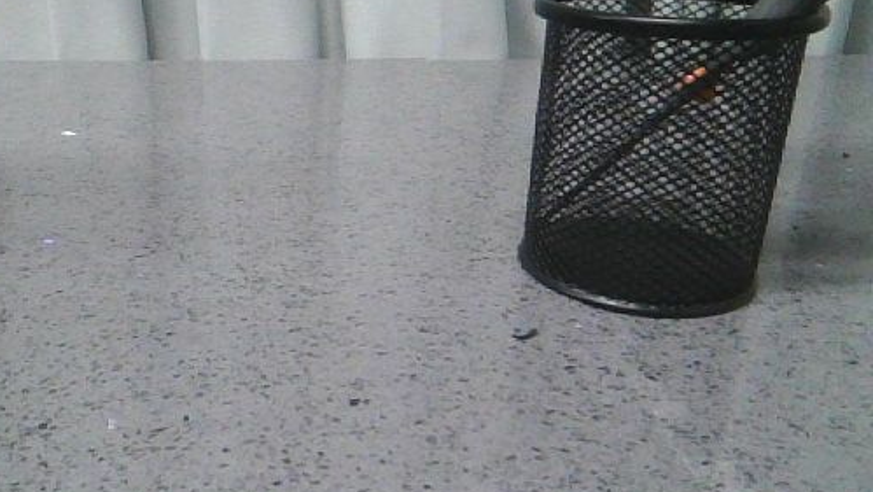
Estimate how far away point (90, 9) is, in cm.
65.5
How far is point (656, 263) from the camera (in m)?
0.28
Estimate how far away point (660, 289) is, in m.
0.28
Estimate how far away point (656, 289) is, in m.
0.28
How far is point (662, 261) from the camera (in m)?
0.28
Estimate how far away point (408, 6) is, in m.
0.66
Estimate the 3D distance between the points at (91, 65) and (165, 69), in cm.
6.8
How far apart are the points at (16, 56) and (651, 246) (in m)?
0.58
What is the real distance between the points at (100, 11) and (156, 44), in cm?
6.7
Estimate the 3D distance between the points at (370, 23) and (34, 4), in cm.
27.3
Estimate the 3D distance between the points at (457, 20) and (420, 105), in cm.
7.0
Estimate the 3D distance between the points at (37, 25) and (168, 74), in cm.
11.2
